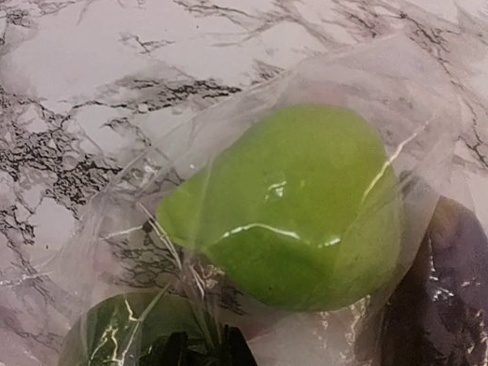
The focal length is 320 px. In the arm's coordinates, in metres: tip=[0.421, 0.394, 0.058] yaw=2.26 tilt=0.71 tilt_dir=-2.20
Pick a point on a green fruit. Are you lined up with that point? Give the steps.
Green fruit: at (294, 211)
Going straight down, the gripper lands at: (224, 315)
Gap right in the picture ≈ 0.029 m
Gap up in the picture ≈ 0.041 m
Picture right, in the arm's axes = (cos(yaw), sin(yaw)) = (cos(2.26), sin(2.26)) = (-0.636, 0.772)
Picture up, in the arm's axes = (-sin(yaw), cos(yaw)) = (-0.772, -0.636)
Move = gap right × picture right + gap up × picture up = 0.029 × (-0.636, 0.772) + 0.041 × (-0.772, -0.636) = (-0.050, -0.004) m
Target = tip + move = (0.421, 0.394) + (-0.050, -0.004) = (0.371, 0.390) m
Length of the move = √((-0.050)² + (-0.004)²) = 0.050 m
Lined up (within 0.02 m)? 0.050 ≥ 0.02, so no
